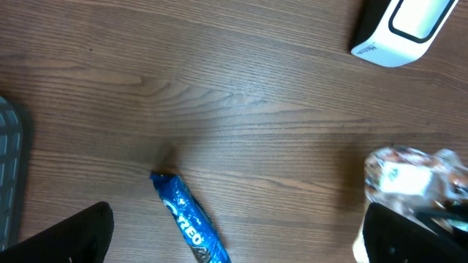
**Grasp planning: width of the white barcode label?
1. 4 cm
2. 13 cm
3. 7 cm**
1

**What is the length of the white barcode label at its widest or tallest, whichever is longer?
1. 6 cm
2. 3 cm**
1

